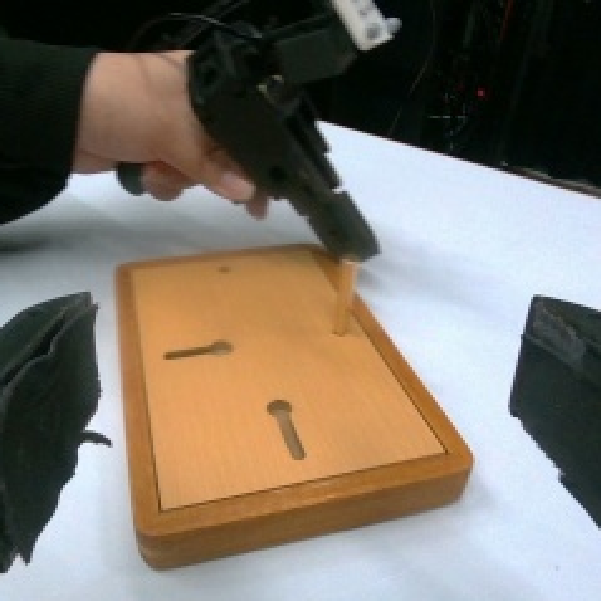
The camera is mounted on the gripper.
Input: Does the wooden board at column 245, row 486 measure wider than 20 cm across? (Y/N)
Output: N
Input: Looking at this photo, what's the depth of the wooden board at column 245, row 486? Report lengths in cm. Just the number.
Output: 18.8
